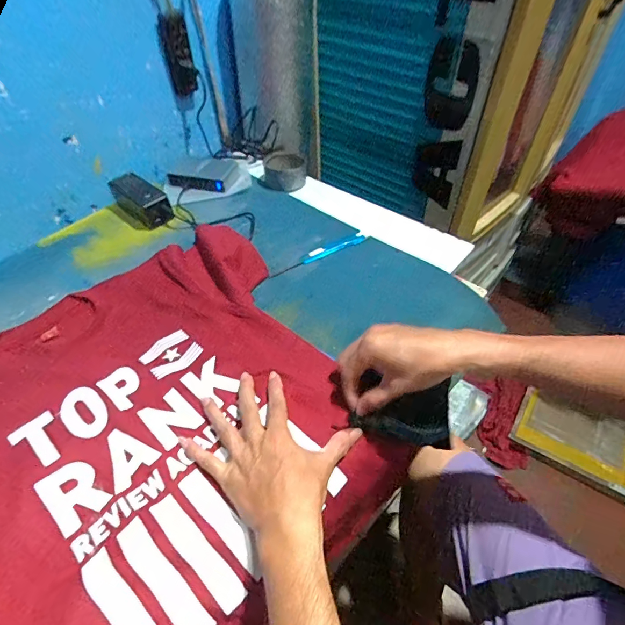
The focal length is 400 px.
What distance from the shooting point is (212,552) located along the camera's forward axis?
0.37 metres

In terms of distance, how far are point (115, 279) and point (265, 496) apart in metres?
0.43

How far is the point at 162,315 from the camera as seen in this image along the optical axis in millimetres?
559

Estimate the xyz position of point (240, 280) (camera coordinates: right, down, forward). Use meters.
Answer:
(-0.105, -0.046, 0.582)

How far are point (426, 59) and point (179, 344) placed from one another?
699mm

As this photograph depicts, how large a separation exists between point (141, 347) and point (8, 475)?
0.19 m

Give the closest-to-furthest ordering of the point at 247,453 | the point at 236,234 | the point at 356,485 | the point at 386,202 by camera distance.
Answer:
the point at 247,453 → the point at 356,485 → the point at 236,234 → the point at 386,202

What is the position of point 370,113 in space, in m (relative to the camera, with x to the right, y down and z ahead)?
(0.133, -0.462, 0.937)

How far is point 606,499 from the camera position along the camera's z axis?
1.02m

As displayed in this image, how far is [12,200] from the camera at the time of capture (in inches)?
27.02

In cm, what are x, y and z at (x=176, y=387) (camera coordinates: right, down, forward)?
(-16.5, 9.1, 48.3)

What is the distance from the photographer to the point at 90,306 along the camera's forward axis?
577 millimetres

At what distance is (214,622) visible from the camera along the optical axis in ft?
1.13

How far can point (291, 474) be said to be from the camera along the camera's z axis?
359 mm

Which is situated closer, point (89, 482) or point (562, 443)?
point (89, 482)

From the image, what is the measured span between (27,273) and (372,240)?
567 mm

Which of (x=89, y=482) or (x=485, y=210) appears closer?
(x=89, y=482)

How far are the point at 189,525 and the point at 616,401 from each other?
1.397 feet

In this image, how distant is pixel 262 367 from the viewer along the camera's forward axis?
0.48m

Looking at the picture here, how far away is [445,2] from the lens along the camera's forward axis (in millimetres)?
624

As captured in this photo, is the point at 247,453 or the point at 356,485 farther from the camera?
the point at 356,485

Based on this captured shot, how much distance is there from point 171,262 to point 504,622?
2.146 feet

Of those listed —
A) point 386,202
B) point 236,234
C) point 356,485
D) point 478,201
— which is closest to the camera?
point 356,485
